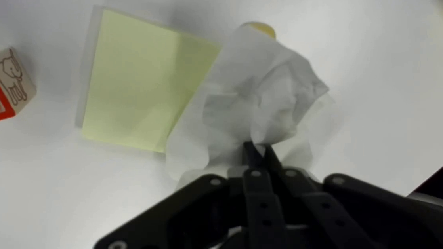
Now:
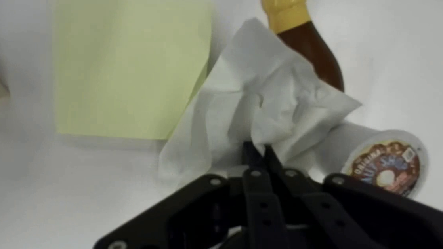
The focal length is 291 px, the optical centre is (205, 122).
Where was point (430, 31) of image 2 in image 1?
[386, 113]
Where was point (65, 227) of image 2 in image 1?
[57, 204]
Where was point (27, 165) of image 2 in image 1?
[37, 151]
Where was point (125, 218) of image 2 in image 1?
[111, 205]
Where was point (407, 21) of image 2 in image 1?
[372, 103]
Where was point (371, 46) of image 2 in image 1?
[341, 115]
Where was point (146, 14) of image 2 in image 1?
[176, 58]
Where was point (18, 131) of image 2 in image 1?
[36, 123]
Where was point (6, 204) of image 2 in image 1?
[10, 179]
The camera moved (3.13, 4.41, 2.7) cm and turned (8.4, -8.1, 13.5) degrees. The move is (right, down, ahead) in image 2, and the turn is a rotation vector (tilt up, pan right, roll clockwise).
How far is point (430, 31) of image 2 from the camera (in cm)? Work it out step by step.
Match in image 1: (386, 113)
Lens distortion: small
Without the rotation = (386, 113) rotated by (-8.4, 8.1, -13.5) degrees = (445, 105)
Shift in y = 105 - 31 = 74 px
Pixels from centre = 105 - 122 = -17 px
Depth = (focal length * move down - pixels from centre * move ahead) / shift = (291 * 4.41 - (-17) * 2.7) / 74 = (1283.31 - (-45.9)) / 74 = 1329.21 / 74 = 18.0 cm
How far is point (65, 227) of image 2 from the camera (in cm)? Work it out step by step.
Match in image 1: (57, 204)
Lens distortion: small
Without the rotation = (57, 204) rotated by (-8.4, 8.1, -13.5) degrees = (126, 274)
Shift in x = 126 - 65 = 61 px
Pixels from centre = 126 - 205 = -79 px
Depth = (focal length * move right - pixels from centre * move ahead) / shift = (291 * 3.13 - (-79) * 2.7) / 61 = (910.83 - (-213.3)) / 61 = 1124.13 / 61 = 18.4 cm
